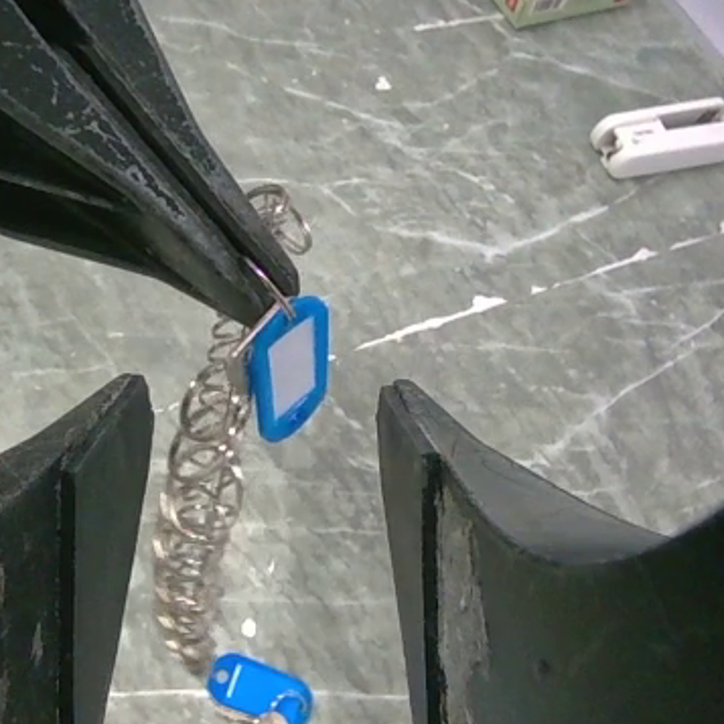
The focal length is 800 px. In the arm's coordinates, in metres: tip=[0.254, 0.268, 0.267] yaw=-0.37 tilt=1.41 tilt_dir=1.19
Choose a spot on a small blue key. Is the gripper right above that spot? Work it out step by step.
Small blue key: at (291, 345)
Spot straight below the gripper: (216, 608)
Gap right in the image ≈ 0.004 m
Gap up in the image ≈ 0.019 m
Image right, in the arm's axes = (cos(yaw), sin(yaw)) = (cos(-0.37), sin(-0.37)) = (0.932, -0.362)
Image up, in the arm's axes = (-sin(yaw), cos(yaw)) = (0.362, 0.932)
Move = gap right × image right + gap up × image up = 0.004 × (0.932, -0.362) + 0.019 × (0.362, 0.932) = (0.011, 0.016) m
Goal = tip + move = (0.254, 0.268) + (0.011, 0.016) = (0.265, 0.284) m
Distance to move = √(0.011² + 0.016²) = 0.019 m
Lined up (within 0.02 m)? 0.019 < 0.02, so yes
